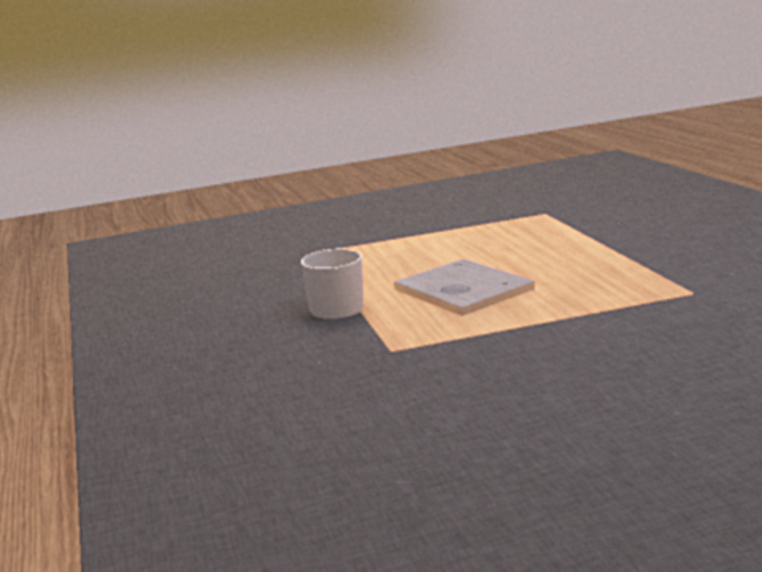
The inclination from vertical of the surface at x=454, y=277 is 89 degrees.
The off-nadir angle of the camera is 70 degrees.
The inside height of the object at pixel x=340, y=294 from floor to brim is 0.058m.
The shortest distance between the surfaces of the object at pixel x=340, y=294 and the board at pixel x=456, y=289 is 0.051m.
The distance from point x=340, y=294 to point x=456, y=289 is 0.144m.
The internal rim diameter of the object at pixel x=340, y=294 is 0.066m.
